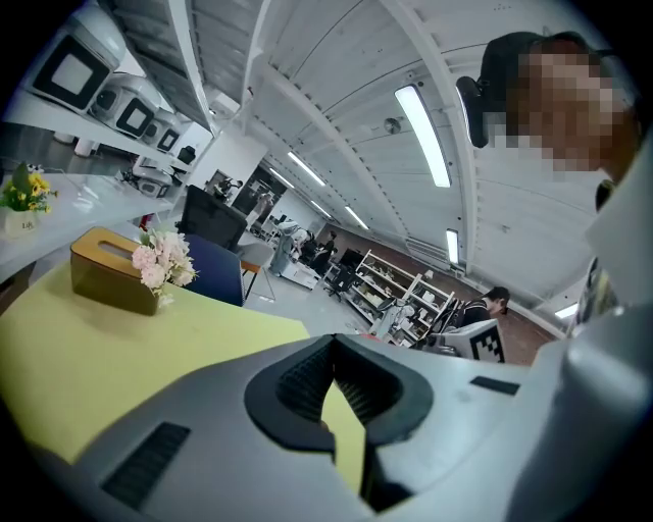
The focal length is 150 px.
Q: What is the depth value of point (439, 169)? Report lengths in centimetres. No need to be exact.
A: 135 centimetres
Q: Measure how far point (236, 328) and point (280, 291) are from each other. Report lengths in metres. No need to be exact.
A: 2.47 metres
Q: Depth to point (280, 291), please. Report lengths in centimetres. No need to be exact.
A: 275 centimetres
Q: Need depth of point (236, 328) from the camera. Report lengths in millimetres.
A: 389 millimetres
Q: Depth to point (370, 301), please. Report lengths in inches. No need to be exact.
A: 175 inches
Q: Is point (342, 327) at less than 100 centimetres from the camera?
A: No
